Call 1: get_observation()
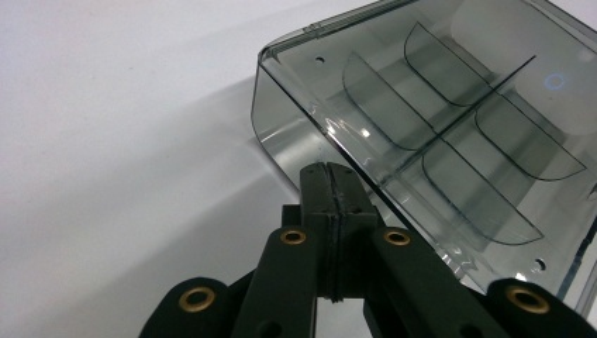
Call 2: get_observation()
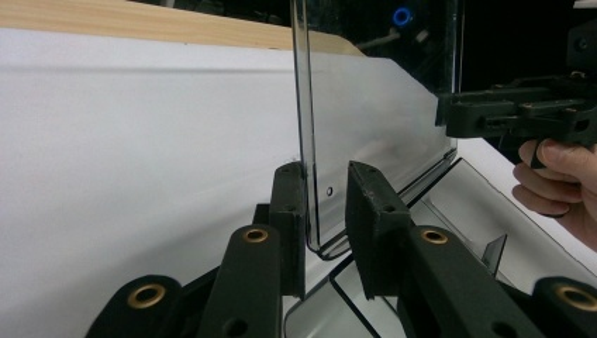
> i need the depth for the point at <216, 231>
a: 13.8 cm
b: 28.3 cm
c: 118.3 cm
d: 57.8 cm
a
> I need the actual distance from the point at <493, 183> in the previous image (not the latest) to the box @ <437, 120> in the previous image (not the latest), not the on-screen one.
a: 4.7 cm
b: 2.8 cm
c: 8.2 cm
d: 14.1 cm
a
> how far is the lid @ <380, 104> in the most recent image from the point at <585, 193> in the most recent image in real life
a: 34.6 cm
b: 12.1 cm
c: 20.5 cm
c
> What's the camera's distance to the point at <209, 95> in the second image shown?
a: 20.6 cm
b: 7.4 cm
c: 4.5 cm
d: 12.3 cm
a
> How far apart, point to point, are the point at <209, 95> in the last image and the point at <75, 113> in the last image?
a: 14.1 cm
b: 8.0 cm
b
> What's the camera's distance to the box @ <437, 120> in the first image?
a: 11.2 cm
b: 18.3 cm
b
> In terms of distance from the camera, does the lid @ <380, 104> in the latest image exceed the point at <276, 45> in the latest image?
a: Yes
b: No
b
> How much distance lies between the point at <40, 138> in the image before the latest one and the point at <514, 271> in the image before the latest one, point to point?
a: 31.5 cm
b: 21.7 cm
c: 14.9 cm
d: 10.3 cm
b
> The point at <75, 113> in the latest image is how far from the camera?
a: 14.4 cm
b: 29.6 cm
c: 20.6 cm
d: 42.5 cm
a
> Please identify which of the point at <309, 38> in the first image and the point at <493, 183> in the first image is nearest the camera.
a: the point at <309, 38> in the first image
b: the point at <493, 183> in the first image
a
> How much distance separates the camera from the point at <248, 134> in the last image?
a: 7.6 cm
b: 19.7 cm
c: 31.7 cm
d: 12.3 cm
b
